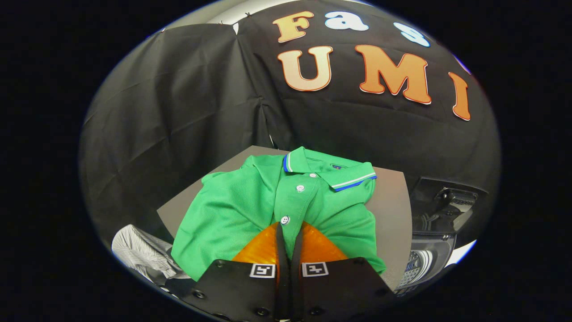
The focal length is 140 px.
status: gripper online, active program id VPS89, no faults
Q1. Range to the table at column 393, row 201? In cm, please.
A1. 19.7

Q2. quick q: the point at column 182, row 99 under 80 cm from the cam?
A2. Yes.

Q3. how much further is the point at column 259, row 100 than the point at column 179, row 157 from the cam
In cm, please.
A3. 28.6

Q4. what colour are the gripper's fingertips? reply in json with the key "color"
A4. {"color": "orange"}

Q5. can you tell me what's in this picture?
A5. a fisheye view of a green polo shirt lying on a flat grey surface in front of a gripper with orange fingers, with a black cloth backdrop and cut-out letters behind it.

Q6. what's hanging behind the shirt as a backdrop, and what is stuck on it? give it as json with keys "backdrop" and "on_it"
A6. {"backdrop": "black cloth", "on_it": "cut-out letters"}

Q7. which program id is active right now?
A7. the active program id is VPS89.

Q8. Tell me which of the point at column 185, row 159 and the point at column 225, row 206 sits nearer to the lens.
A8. point at column 225, row 206

